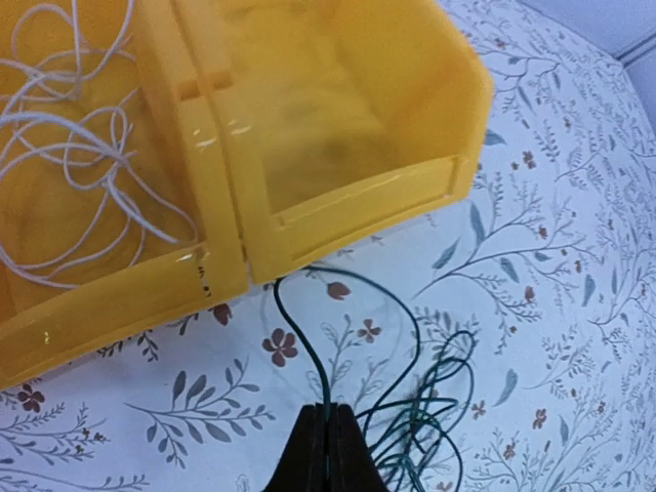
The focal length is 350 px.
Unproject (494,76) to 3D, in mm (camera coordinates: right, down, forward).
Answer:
(148, -144, 257)

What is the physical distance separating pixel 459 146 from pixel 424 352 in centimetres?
10.9

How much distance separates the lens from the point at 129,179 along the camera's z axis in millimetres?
146

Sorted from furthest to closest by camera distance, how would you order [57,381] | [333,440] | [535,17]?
1. [535,17]
2. [57,381]
3. [333,440]

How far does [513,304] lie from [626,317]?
0.650ft

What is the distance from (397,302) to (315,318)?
46mm

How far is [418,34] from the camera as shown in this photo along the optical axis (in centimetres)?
14.6

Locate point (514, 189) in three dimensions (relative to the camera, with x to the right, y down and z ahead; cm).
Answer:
(13.9, -3.9, 23.0)

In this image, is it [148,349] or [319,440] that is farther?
[148,349]

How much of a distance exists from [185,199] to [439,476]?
0.675 ft

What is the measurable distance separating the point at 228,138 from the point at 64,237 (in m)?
0.11

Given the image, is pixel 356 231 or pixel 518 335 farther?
pixel 518 335

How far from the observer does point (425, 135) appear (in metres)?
0.17

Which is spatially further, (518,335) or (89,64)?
(518,335)

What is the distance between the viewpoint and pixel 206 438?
0.447 feet

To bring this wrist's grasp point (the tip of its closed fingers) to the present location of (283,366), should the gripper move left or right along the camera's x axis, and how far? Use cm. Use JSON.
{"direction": "left", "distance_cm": 2.0}

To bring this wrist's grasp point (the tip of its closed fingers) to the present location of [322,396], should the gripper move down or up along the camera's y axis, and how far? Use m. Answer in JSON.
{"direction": "down", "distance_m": 0.022}

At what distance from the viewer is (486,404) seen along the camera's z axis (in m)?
0.19

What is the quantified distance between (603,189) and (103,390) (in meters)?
0.44

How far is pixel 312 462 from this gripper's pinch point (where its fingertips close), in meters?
0.03

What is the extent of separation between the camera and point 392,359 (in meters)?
0.17

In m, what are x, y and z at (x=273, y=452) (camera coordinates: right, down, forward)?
(-0.024, 0.100, 0.144)

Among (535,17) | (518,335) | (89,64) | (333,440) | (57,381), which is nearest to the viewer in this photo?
(333,440)

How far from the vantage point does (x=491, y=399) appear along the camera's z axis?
188 millimetres

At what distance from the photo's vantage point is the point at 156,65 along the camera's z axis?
0.292ft

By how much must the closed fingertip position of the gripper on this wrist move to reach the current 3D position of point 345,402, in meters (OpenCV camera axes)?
(0.010, 0.028, 0.067)

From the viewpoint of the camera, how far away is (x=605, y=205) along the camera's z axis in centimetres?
28.1
